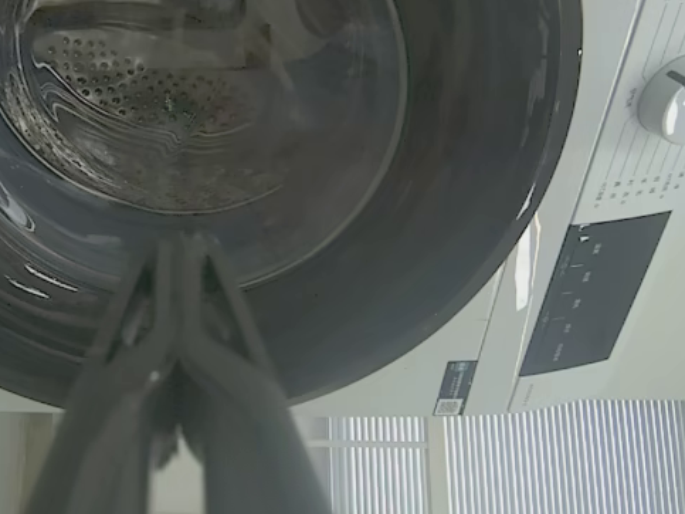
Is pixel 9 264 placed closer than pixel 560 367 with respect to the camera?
Yes

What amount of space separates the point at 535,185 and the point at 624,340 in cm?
25.2

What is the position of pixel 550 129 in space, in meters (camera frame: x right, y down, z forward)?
(0.123, -0.077, 0.446)

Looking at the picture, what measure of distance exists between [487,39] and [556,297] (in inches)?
9.83

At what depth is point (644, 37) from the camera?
0.470 m

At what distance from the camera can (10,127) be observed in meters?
0.471

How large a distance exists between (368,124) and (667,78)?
0.631 feet

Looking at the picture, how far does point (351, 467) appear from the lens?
6.615 feet

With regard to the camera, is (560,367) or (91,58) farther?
(560,367)

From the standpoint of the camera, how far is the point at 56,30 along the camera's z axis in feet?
1.445

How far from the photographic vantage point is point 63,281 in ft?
1.603

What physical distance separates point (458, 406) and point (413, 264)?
0.660 ft

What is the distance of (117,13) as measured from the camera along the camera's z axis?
43.9 cm

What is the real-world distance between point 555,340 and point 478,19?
12.24 inches

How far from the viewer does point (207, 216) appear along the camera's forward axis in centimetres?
52.1

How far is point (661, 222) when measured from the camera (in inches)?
22.80

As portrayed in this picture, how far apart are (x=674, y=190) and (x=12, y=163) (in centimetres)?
48.9

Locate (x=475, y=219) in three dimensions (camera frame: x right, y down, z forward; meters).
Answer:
(0.084, -0.025, 0.479)

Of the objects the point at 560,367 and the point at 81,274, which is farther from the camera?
the point at 560,367

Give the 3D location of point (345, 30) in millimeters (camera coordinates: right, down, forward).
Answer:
(1, -143, 443)

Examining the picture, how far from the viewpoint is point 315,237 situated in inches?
19.86
